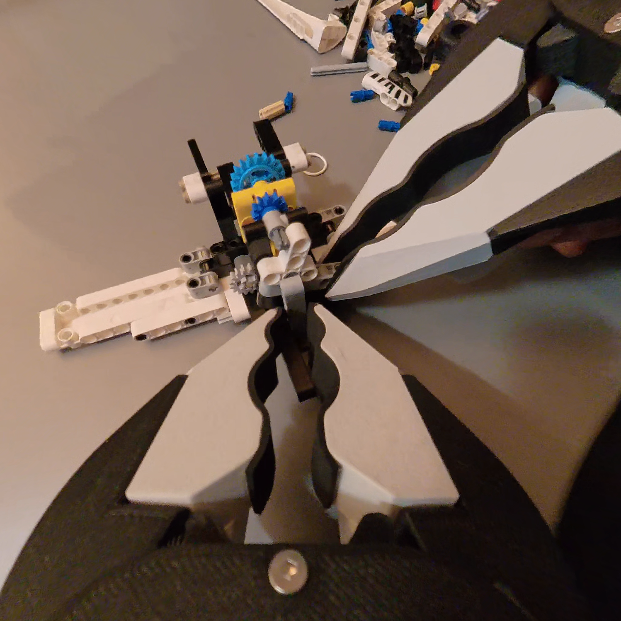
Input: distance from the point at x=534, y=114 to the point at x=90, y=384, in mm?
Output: My estimate is 203 millimetres.
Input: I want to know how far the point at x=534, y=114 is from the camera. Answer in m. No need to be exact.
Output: Its depth is about 0.11 metres.
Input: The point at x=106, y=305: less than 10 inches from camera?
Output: yes
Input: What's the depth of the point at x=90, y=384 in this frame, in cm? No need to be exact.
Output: Its depth is about 15 centimetres.
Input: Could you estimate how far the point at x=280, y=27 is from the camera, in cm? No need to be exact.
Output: 27 centimetres or so.
